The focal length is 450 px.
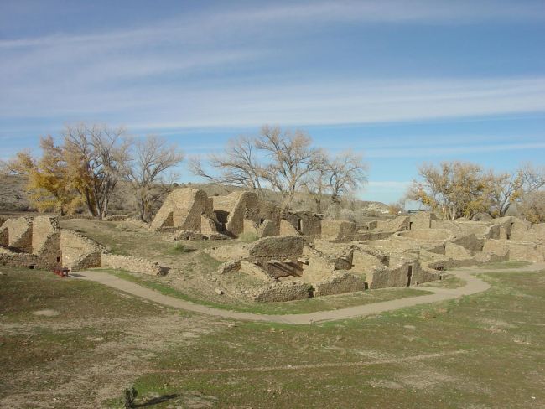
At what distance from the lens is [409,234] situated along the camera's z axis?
4266cm

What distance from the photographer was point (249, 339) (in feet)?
42.2

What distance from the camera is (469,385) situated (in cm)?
1073

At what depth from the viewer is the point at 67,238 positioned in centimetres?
2352

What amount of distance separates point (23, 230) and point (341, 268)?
18.2 metres

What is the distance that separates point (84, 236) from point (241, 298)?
33.8ft

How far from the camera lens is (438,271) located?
2766cm

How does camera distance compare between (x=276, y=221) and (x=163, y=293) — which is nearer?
(x=163, y=293)

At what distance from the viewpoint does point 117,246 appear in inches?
956

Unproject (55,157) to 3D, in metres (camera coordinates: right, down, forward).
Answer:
(-20.03, -4.30, 41.25)

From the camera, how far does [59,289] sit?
15.9m

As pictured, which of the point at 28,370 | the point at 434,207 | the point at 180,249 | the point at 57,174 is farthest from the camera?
the point at 434,207

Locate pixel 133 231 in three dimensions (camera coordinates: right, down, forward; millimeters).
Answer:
(-8840, 1736, 28438)

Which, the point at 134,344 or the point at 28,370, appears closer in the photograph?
the point at 28,370

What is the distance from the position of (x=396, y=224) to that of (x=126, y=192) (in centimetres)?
2888

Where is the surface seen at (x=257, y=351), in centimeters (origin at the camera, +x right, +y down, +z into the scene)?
(-39, 391, 1187)

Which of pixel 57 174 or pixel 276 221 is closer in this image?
pixel 276 221

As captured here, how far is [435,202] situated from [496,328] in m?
52.0

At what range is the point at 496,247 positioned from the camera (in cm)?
3762

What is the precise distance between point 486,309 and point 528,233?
3114 centimetres

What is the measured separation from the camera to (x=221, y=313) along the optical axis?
16250 millimetres

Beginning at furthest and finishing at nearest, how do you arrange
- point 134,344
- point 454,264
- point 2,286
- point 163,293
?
point 454,264 → point 163,293 → point 2,286 → point 134,344

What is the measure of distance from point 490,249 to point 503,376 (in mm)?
29637
